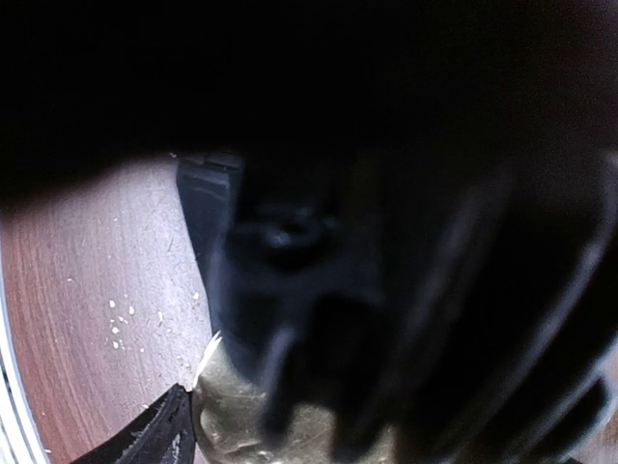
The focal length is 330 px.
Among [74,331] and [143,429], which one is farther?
[74,331]

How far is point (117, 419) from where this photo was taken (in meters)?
0.147

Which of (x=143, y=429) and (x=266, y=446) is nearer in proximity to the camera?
(x=143, y=429)

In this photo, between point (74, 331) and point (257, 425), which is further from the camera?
point (74, 331)

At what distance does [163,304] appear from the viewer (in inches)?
6.10

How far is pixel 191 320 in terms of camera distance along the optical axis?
0.505ft

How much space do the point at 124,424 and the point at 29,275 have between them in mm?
113

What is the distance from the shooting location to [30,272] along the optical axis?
0.516 feet

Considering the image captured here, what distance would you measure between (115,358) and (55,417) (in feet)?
0.267

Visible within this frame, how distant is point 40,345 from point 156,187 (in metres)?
0.136

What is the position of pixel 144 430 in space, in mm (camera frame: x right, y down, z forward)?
(-41, 49, 62)

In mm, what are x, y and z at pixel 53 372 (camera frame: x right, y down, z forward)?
(-167, 92, 150)

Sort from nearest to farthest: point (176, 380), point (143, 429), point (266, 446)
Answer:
1. point (143, 429)
2. point (266, 446)
3. point (176, 380)

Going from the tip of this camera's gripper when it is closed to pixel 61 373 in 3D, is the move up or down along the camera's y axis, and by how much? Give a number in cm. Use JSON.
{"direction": "down", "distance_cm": 3.6}

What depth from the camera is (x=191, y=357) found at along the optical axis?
15.2cm

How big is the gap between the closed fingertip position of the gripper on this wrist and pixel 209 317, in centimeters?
8.3

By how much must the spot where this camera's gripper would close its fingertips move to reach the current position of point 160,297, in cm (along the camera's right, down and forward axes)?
(-8.1, -2.0, 6.3)

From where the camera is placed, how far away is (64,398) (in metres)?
0.148

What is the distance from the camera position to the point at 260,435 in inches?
3.50

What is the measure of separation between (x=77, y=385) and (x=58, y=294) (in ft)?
0.188

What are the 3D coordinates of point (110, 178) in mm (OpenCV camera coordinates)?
(-117, -30, 163)

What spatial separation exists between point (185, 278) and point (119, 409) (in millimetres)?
94

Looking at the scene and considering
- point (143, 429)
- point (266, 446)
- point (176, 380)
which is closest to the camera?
point (143, 429)

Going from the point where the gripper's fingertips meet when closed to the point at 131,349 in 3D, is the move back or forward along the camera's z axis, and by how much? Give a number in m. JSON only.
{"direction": "forward", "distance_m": 0.060}

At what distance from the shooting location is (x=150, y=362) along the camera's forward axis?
0.152 metres

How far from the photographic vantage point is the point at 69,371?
150 millimetres

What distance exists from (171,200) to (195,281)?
0.146 feet
